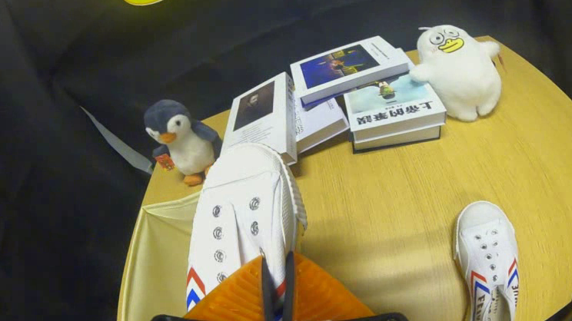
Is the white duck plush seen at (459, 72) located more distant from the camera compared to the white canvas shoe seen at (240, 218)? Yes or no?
yes
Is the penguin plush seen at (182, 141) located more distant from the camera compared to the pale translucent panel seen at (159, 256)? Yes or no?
yes
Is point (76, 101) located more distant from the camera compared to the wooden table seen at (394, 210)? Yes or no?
yes
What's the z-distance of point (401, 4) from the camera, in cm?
Depth: 52.9 cm.
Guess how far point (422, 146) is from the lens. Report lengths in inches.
Approximately 15.8 in.
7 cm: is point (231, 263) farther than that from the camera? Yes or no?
yes
